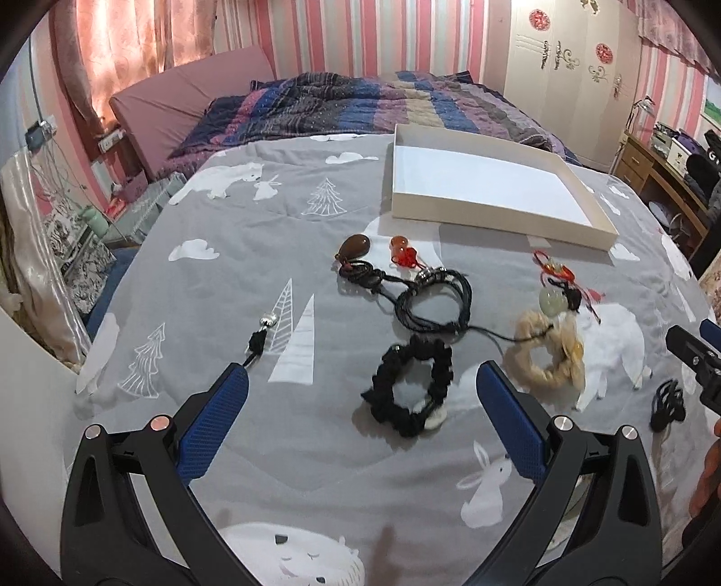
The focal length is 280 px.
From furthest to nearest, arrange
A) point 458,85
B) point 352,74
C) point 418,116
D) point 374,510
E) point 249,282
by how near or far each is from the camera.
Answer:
point 352,74 → point 458,85 → point 418,116 → point 249,282 → point 374,510

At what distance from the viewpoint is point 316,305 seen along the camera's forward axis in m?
0.238

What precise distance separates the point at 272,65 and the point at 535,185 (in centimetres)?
301.7

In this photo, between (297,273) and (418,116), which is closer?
(297,273)

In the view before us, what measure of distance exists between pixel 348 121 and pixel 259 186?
0.966 meters

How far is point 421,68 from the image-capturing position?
2110 millimetres

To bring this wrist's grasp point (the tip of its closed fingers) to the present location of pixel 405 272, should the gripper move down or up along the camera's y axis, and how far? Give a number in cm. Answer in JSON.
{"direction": "up", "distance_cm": 4.9}

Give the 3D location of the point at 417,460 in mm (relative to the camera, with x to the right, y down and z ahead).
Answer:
(38, 116, 158)

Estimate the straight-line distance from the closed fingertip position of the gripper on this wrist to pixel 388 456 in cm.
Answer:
8.5

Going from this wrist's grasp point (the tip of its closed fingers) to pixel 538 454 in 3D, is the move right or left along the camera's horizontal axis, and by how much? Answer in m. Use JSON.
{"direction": "right", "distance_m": 0.050}

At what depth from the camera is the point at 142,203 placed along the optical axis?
3.136 feet

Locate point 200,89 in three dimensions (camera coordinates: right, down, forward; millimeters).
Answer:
(-1061, -1317, 1267)

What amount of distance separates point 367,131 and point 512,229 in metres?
0.983

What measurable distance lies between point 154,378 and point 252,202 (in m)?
0.250

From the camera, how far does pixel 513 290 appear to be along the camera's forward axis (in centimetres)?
24.2

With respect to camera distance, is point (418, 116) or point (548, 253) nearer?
point (548, 253)

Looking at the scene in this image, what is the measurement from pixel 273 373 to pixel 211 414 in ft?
0.417

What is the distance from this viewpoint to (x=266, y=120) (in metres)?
1.254

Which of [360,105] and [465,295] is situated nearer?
[465,295]

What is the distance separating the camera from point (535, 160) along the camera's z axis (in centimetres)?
40.7

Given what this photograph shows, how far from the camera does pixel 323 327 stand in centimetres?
22.5

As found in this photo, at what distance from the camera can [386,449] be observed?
0.538ft

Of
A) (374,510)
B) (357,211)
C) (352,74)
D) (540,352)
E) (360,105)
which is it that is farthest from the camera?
(352,74)

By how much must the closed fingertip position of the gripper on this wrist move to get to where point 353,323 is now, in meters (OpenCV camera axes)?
(-0.005, -0.005, 0.096)

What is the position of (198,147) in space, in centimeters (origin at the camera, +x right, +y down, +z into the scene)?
(-82.1, -71.0, 111.2)

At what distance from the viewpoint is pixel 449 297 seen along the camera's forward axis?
24.0 centimetres

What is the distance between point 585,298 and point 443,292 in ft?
0.567
